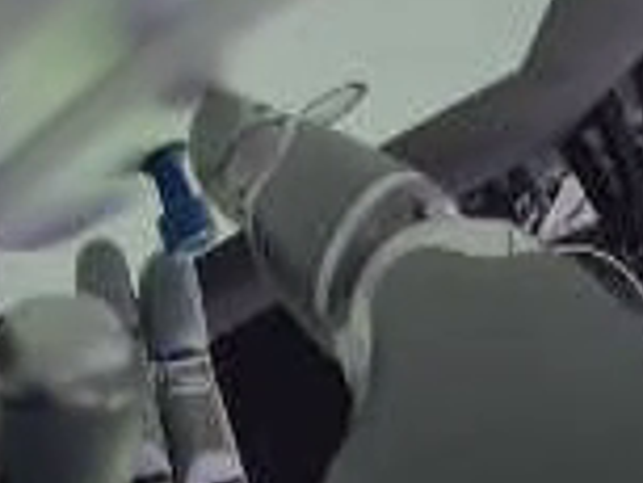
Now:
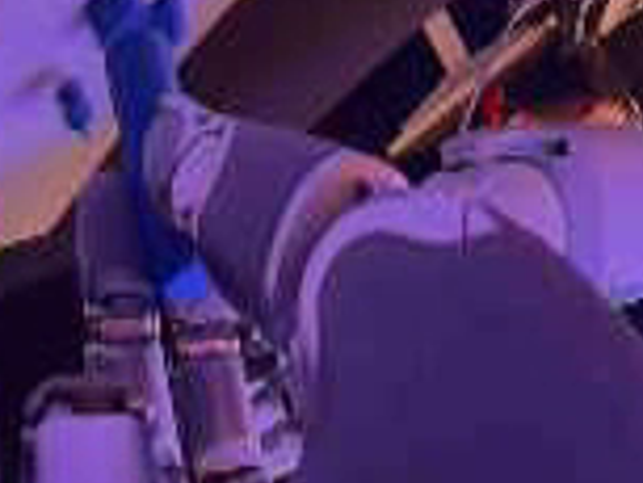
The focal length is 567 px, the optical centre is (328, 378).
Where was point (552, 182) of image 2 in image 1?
out of view
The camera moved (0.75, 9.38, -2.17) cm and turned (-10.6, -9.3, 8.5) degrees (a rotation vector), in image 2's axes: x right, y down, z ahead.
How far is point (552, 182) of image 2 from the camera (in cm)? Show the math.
Same point in image 1: out of view, so can't triangulate
Estimated depth ≈ 35.8 cm
